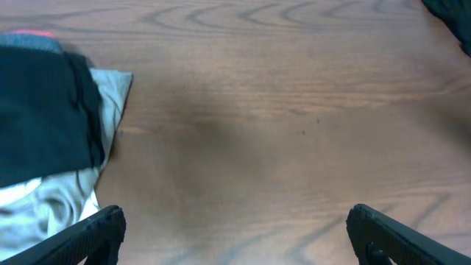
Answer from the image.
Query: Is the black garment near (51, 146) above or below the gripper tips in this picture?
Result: Above.
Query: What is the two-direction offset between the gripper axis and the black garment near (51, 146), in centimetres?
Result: left by 21.1, down by 6.0
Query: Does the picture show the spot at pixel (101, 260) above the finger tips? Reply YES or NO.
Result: NO.
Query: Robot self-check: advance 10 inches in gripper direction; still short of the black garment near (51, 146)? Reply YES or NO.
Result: NO.
